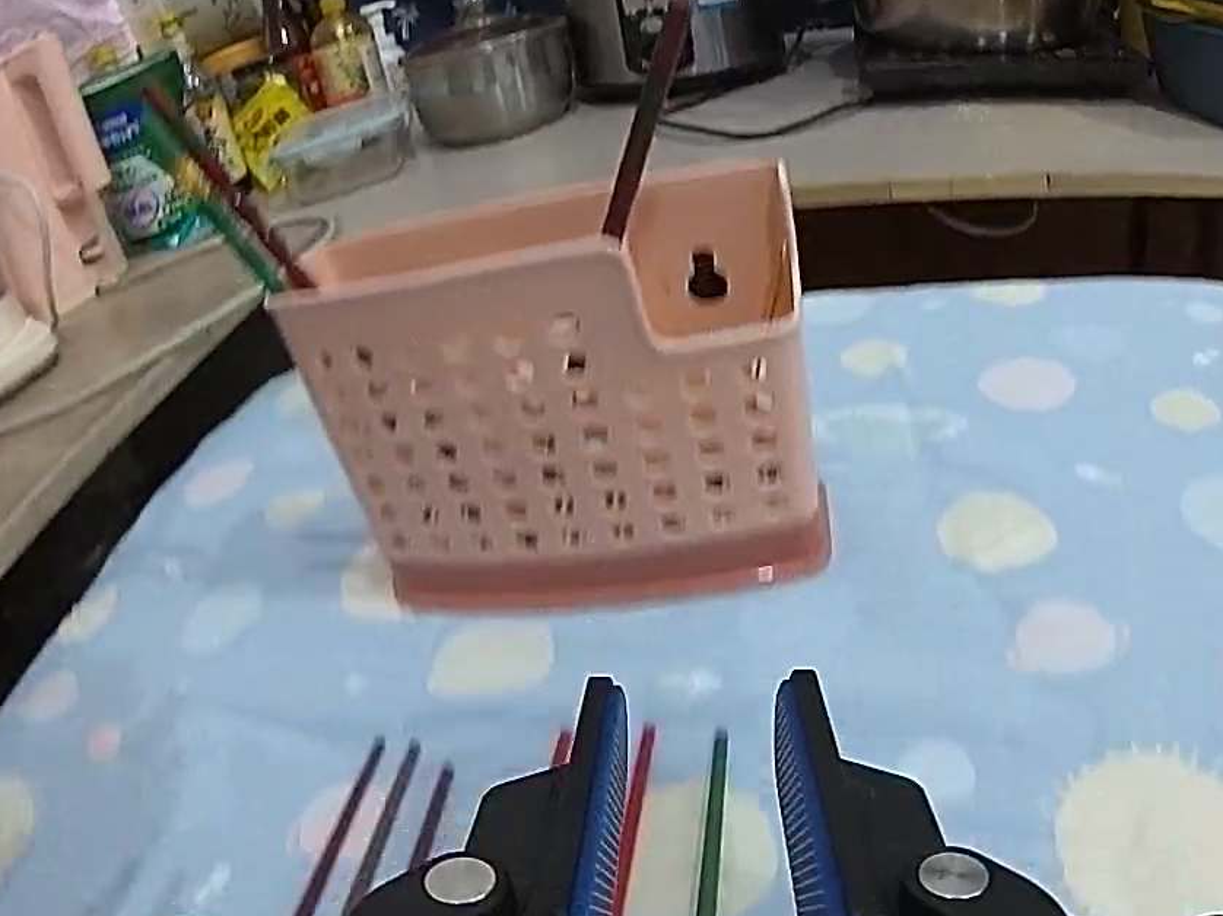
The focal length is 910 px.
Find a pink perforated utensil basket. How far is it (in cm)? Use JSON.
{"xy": [555, 429], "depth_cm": 30.8}
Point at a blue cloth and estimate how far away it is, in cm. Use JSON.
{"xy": [1179, 652], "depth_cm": 27.5}
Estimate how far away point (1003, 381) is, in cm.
42.7
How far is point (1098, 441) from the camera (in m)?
0.375
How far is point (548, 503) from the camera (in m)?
0.328
